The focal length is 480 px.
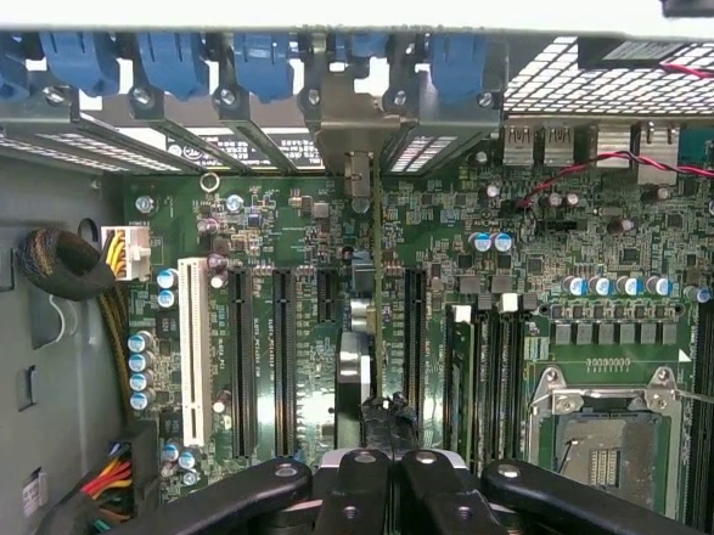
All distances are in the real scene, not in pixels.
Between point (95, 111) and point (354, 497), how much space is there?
0.109m

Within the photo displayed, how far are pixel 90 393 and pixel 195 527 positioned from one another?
0.154 m

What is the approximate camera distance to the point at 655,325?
0.732 feet

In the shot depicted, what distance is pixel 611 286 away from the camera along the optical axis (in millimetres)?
224

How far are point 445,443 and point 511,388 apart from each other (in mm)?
41

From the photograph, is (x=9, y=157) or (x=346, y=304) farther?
(x=346, y=304)

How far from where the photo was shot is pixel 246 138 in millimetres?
135

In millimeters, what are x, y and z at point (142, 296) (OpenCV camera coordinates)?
(-100, 13, 225)

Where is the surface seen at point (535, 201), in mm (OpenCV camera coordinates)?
(84, -31, 223)

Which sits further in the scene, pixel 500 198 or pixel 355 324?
pixel 500 198

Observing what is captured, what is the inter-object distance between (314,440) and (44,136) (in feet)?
0.557

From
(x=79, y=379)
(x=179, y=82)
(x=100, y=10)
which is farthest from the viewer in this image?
(x=79, y=379)

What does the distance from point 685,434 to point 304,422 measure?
0.622ft

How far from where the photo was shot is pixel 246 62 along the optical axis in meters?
0.101

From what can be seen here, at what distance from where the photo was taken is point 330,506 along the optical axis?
0.282 feet

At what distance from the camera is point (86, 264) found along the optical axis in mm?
182

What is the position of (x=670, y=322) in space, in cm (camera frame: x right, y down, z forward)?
(15.3, 2.7, 22.9)

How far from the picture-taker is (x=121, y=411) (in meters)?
0.232

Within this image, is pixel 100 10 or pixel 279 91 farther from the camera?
pixel 279 91

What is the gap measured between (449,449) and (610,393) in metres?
0.080

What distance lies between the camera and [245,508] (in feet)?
0.291

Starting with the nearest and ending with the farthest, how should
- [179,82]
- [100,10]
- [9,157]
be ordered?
[100,10], [179,82], [9,157]

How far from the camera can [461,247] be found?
226 mm
